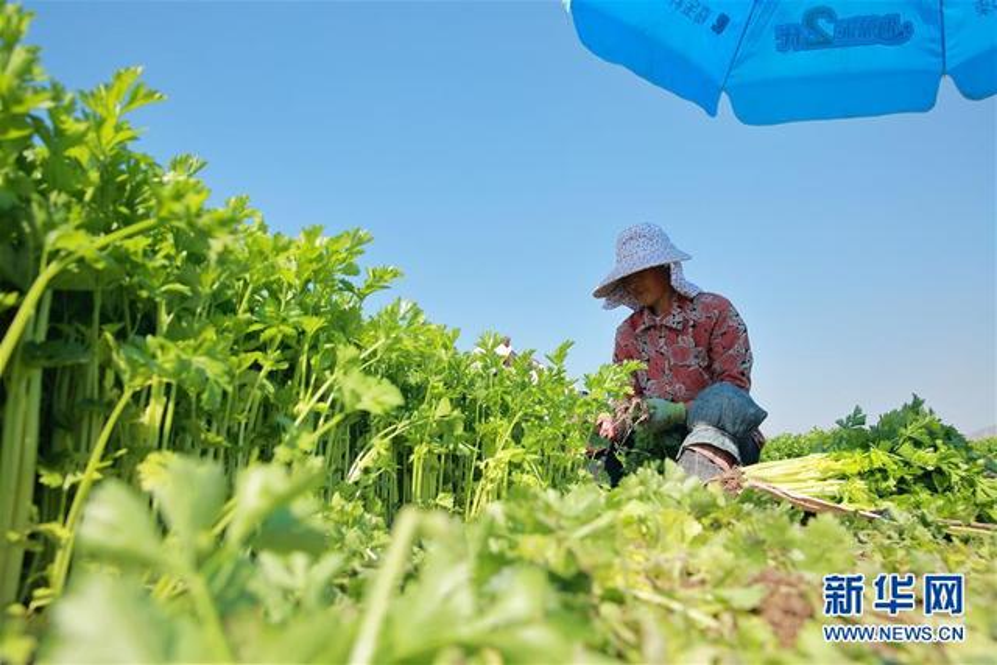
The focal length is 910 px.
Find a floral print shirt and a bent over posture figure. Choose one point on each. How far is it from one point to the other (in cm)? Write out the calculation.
Floral print shirt: pixel (686, 348), depth ≈ 343.7 cm
Bent over posture figure: pixel (676, 365), depth ≈ 345.1 cm
Offset in the image plane ≈ 7.3 cm
Depth offset = 345.1 − 343.7 = 1.4 cm
Total distance = √(offset in the image plane² + depth offset²) = √(7.3² + 1.4²) = 7.4 cm
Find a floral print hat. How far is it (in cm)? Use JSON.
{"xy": [639, 259], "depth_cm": 338.7}
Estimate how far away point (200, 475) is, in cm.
122.7
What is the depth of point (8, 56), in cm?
142.1
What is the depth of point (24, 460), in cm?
147.8
